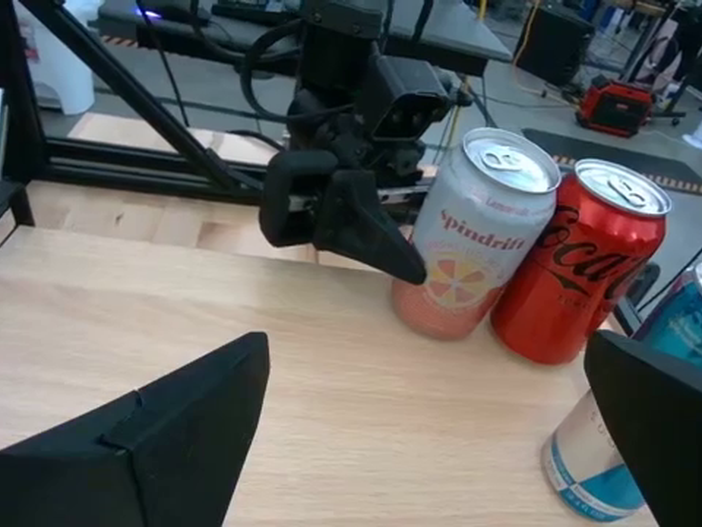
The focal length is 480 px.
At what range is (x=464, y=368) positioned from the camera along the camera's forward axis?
0.283 meters

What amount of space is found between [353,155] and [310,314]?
0.337 ft

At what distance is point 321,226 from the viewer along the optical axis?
0.992 feet

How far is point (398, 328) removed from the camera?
0.299m

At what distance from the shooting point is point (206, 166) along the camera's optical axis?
576mm

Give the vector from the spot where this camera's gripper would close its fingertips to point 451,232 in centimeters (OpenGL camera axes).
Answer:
(3.3, 3.6, -13.6)

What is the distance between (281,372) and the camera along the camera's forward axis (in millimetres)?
259

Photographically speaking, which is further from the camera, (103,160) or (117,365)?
(103,160)

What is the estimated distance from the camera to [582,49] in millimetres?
3726

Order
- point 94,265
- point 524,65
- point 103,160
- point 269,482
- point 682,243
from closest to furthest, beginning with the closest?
point 269,482
point 94,265
point 103,160
point 682,243
point 524,65

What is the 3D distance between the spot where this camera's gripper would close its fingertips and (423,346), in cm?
18.8

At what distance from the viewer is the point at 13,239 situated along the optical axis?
0.974 ft

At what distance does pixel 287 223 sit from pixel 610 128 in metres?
3.897

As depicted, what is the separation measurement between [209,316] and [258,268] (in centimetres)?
5.0

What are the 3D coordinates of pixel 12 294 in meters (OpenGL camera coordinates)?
(-0.179, -0.017, -0.265)

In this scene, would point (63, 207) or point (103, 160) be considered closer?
point (63, 207)

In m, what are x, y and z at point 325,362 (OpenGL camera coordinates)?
(-0.014, -0.056, -0.269)

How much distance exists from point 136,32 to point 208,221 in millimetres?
528

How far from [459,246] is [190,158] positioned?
0.419m

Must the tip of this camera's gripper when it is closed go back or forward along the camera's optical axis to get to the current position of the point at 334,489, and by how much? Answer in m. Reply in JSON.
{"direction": "forward", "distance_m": 0.108}

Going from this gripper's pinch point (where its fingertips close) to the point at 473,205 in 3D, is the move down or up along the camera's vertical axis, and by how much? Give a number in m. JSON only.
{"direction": "up", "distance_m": 0.048}

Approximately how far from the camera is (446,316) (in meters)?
0.277

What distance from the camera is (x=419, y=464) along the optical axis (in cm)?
23.2

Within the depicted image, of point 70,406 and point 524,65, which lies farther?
point 524,65

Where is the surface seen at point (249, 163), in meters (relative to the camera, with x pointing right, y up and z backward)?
(-0.134, 0.133, -0.645)

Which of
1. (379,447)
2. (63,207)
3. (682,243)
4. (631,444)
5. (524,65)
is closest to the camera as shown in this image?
(631,444)

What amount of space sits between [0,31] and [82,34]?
0.226ft
